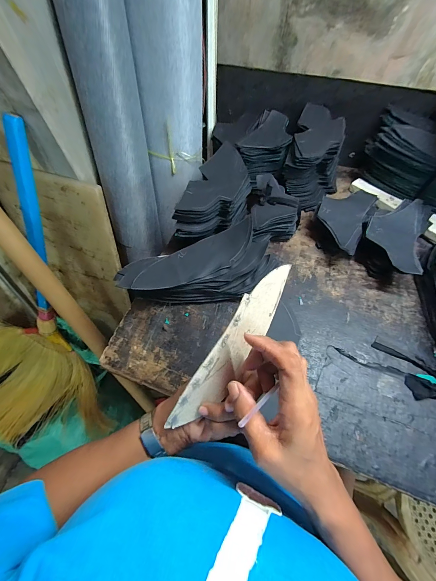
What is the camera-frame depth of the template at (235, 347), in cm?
27.3
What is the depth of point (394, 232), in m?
0.44
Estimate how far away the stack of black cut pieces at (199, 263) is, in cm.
45.1
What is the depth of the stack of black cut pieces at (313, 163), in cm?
57.0
